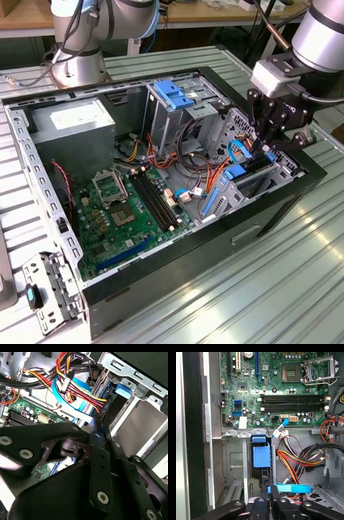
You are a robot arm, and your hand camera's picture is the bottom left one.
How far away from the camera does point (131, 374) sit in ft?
0.44

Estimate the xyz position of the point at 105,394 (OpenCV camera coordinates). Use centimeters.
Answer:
(2.5, -4.6, 16.3)

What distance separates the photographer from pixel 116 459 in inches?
4.12

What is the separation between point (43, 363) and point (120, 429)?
0.21 m

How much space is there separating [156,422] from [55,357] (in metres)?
0.22

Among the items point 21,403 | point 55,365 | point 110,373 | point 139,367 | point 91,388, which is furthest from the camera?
point 21,403

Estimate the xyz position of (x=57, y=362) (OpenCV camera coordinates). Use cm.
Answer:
(-2.8, -7.8, 15.4)

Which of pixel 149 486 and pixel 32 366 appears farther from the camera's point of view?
pixel 32 366

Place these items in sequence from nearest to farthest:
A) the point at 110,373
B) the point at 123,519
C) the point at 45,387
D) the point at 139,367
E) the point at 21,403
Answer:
the point at 123,519 → the point at 139,367 → the point at 110,373 → the point at 45,387 → the point at 21,403

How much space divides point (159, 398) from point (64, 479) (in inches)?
5.28

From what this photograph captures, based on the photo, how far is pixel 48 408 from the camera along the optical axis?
31.9 cm

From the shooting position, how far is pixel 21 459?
6.6cm

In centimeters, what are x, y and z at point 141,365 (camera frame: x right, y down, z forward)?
(5.1, -6.3, 12.6)

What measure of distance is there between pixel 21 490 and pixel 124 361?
0.13 meters

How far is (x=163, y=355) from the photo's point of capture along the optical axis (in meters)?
0.12

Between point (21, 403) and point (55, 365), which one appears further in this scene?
point (21, 403)

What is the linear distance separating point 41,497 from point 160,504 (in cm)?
7.5

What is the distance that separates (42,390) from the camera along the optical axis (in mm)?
306

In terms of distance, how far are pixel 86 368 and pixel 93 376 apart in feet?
0.13

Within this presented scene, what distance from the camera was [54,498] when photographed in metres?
0.06

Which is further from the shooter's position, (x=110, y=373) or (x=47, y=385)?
(x=47, y=385)

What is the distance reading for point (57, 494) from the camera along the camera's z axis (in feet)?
0.22

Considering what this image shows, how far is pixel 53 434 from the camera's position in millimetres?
92
